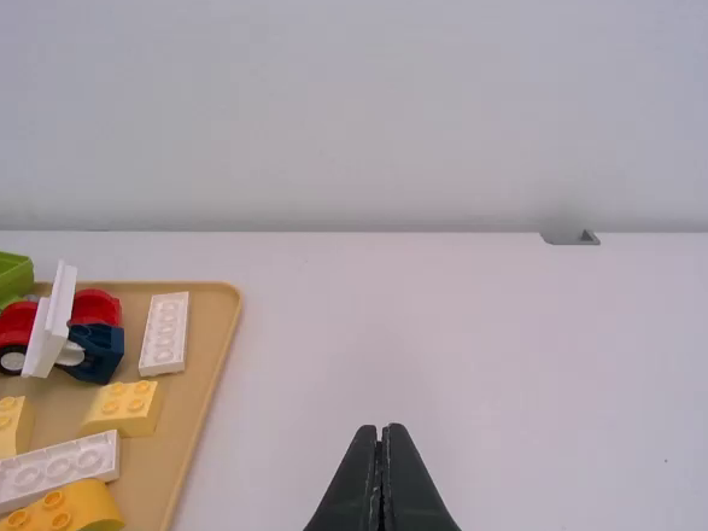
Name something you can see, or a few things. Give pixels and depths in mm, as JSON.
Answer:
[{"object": "tilted white panel", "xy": [52, 324], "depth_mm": 329}]

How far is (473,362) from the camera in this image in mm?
377

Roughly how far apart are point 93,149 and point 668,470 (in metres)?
0.62

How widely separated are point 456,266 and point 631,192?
0.26m

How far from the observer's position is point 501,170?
0.56 meters

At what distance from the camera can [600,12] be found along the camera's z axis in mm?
470

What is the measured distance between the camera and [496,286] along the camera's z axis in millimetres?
469

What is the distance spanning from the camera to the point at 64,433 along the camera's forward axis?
0.32 m

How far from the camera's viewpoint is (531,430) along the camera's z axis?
318 mm

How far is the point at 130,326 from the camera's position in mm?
416

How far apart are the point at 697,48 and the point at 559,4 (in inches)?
6.43

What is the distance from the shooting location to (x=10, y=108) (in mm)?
526

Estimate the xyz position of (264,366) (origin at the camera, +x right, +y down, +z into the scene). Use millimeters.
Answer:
(-71, 80, 375)

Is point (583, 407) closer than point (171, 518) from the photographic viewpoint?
No

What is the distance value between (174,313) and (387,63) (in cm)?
32.8

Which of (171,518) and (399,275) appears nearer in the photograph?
(171,518)

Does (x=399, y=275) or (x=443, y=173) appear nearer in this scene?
(x=399, y=275)

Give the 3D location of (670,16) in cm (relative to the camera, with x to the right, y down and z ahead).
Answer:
(32.4, -25.5, 47.1)
